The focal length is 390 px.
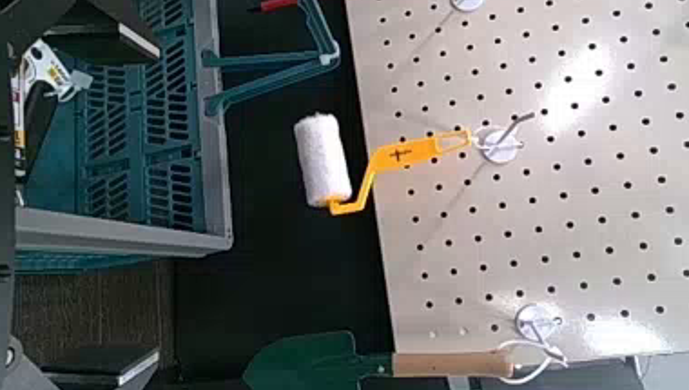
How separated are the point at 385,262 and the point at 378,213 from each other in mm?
52

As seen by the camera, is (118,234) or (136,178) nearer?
(118,234)

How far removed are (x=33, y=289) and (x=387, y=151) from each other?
0.32m

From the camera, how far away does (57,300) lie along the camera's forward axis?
333mm

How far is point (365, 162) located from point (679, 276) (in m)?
0.32

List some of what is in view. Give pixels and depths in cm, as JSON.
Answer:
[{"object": "crate", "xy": [145, 149], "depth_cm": 35.3}]

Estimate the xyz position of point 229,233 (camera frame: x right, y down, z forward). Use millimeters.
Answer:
(-96, 32, 328)

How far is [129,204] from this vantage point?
349mm

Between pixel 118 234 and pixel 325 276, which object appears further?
pixel 325 276

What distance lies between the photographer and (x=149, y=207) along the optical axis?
34.4 centimetres

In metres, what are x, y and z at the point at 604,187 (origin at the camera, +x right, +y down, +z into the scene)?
(0.250, -0.007, 0.371)

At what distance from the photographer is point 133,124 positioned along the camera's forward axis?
1.189 ft

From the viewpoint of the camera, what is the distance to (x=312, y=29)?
29.8 cm

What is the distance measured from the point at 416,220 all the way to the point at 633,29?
0.29 meters

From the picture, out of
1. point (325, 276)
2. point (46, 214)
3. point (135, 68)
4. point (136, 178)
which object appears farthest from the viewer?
point (325, 276)

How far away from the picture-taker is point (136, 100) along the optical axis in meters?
0.37

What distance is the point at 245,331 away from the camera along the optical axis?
0.44 meters

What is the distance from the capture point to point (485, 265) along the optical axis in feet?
1.27
